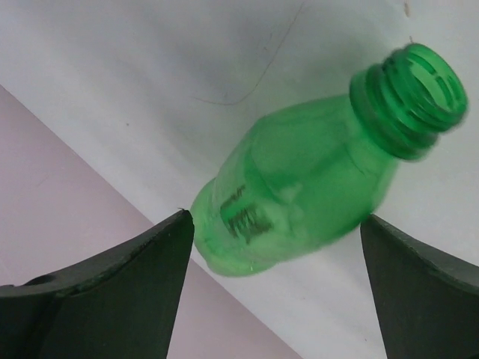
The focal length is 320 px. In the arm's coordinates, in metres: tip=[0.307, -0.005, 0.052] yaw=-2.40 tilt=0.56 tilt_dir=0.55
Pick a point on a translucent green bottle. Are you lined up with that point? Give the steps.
Translucent green bottle: at (301, 176)
Going straight down, the gripper lands at: (274, 218)
Error right in the picture ≈ 0.016 m
Error up in the picture ≈ 0.042 m
Picture right, in the arm's axes = (cos(yaw), sin(yaw)) = (cos(-2.40), sin(-2.40)) = (-0.737, -0.675)
Picture up, in the arm's axes = (-sin(yaw), cos(yaw)) = (0.675, -0.737)
Move = error right × picture right + error up × picture up = 0.016 × (-0.737, -0.675) + 0.042 × (0.675, -0.737) = (0.017, -0.042) m
Goal = tip + move = (0.307, -0.005) + (0.017, -0.042) = (0.324, -0.047) m
Length of the move = √(0.017² + (-0.042)²) = 0.045 m
Lined up (within 0.02 m)? 0.045 ≥ 0.02, so no
